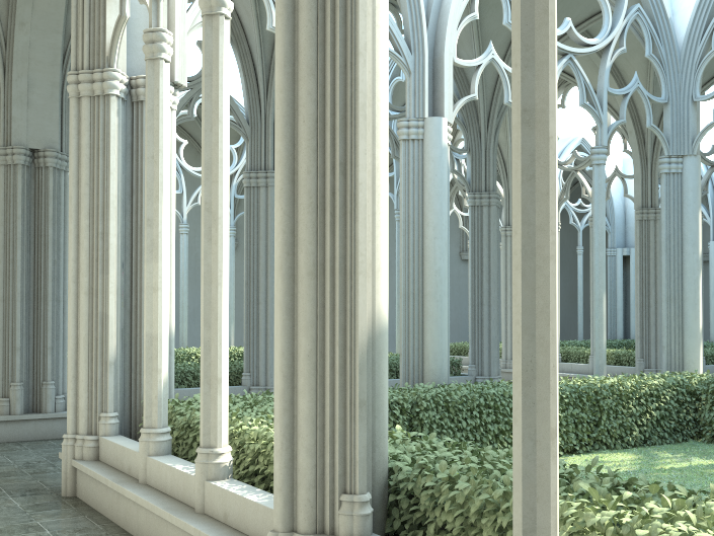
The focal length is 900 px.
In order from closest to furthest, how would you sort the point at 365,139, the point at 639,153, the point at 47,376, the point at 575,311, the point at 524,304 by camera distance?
the point at 524,304 → the point at 365,139 → the point at 47,376 → the point at 639,153 → the point at 575,311

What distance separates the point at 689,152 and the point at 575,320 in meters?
23.1

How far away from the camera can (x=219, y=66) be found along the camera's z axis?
6.34 m

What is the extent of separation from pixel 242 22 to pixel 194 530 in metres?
10.6

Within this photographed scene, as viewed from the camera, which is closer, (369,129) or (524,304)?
(524,304)

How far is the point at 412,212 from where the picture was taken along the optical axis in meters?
10.7

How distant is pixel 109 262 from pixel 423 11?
15.9 feet

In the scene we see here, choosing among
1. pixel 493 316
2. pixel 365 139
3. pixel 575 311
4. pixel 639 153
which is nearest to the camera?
pixel 365 139

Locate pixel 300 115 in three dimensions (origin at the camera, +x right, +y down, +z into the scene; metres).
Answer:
(-0.30, -0.80, 4.76)

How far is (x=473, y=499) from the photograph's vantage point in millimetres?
4350

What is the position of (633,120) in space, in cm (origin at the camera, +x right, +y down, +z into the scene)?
(600, -321, 1942)

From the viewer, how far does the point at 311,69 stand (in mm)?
4749

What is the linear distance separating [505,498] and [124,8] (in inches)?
242

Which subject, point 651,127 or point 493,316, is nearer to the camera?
point 651,127

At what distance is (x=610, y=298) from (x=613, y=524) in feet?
90.8

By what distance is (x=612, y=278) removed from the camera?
3065 cm

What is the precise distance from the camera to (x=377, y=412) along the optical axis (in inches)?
192

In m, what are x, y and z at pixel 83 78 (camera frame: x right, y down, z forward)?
(-2.61, -1.81, 8.74)

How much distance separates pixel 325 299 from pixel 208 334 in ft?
5.98

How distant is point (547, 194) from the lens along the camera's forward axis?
341 cm

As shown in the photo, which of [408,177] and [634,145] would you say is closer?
[408,177]

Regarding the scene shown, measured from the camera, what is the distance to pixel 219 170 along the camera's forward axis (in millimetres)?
6302

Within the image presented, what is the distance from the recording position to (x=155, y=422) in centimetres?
731
